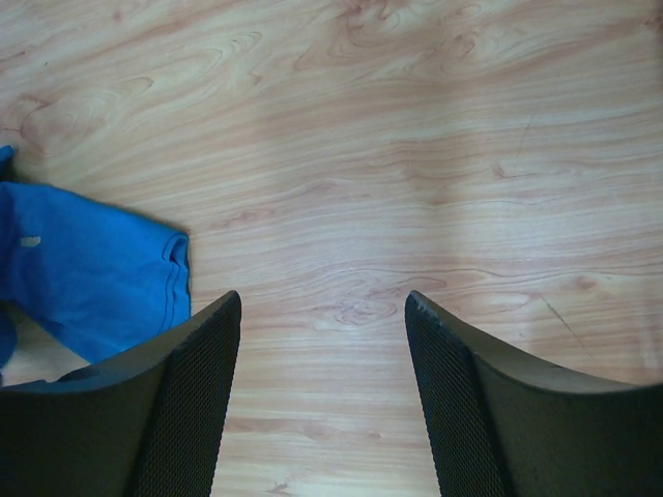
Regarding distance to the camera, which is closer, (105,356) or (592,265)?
(592,265)

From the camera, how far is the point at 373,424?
0.303m

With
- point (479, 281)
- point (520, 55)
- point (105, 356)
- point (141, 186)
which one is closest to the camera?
point (520, 55)

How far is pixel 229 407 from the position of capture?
344 mm

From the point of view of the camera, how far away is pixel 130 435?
65mm

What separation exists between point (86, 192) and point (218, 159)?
13.5cm

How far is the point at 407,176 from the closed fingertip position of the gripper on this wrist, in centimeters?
13.4

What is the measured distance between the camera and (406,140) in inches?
9.83

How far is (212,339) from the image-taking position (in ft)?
0.366

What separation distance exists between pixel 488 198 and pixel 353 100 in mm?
103

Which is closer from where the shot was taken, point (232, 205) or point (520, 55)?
point (520, 55)

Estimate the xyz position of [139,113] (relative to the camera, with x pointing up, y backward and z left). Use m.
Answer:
(0.103, -0.306, 0.144)

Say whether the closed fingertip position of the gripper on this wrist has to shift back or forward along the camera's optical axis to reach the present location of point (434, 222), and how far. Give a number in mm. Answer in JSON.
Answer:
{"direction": "forward", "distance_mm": 106}

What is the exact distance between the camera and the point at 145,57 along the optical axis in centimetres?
29.4

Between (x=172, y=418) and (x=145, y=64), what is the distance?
0.291m

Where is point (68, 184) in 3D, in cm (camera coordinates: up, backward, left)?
(5.4, -34.5, 22.4)

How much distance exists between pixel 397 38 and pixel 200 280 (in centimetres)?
22.5

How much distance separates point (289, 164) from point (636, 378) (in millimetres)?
255

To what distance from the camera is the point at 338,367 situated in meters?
0.301

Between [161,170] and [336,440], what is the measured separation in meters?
0.254

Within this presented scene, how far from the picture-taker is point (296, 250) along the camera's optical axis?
290mm

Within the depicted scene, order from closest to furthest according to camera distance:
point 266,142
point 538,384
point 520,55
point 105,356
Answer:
point 538,384 → point 520,55 → point 266,142 → point 105,356

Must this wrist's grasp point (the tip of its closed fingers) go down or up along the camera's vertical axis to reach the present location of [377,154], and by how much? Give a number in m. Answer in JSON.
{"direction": "up", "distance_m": 0.079}

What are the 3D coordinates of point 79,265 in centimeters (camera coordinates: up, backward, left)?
(-1.6, -34.5, 21.5)

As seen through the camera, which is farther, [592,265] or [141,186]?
[141,186]

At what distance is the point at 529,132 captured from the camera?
0.745ft

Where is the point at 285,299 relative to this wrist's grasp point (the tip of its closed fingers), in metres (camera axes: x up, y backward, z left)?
(-0.020, -0.153, 0.030)
